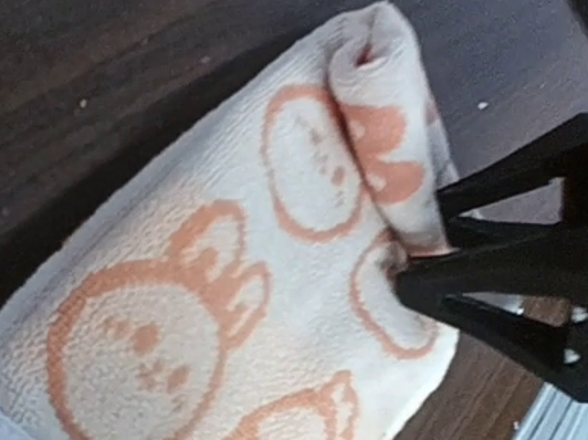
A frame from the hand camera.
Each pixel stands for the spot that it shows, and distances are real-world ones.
Input: What's the length of the vector from pixel (83,437) to pixel (121,324)?
Output: 1.1 in
Input: What's the length of the vector from pixel (31,167) to pixel (100,150)?
Output: 0.8 in
Input: What's the length of the vector from pixel (555,5) to pixel (214,364)?
[1] 9.7 in [2] 16.1 in [3] 5.9 in
Output: [2]
Input: How far into the scene is pixel (301,271), counting from the camera?
[1] 1.4 in [2] 2.9 in [3] 11.8 in [4] 5.8 in
Output: [4]
Input: depth check: pixel (100,150) beyond pixel (555,5)?
[1] Yes [2] No
Output: [2]
